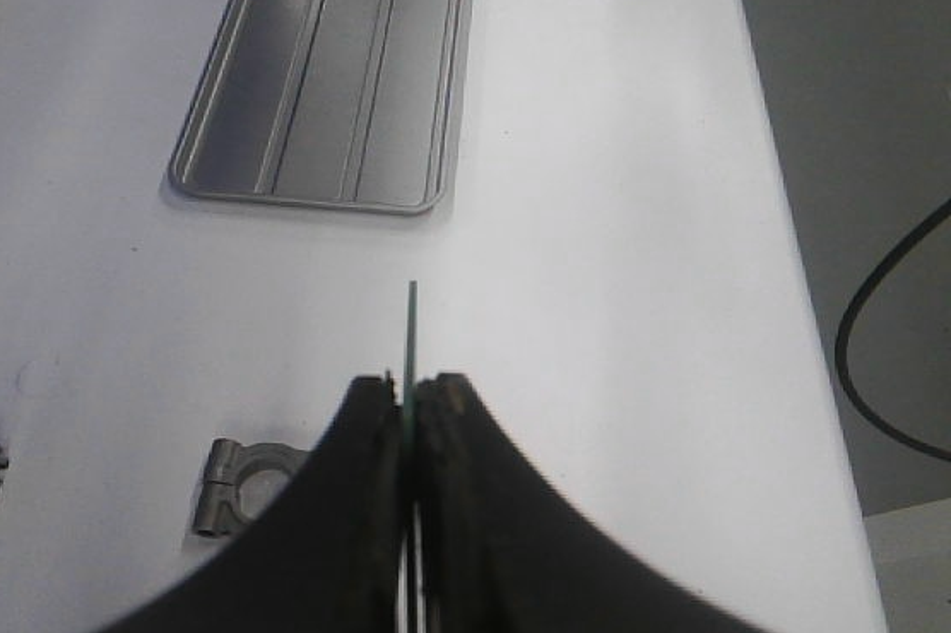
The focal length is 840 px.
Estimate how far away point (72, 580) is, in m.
0.327
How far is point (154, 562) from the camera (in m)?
0.331
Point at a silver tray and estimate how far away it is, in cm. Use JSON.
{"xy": [329, 94], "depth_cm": 48.6}
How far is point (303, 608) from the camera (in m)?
0.063
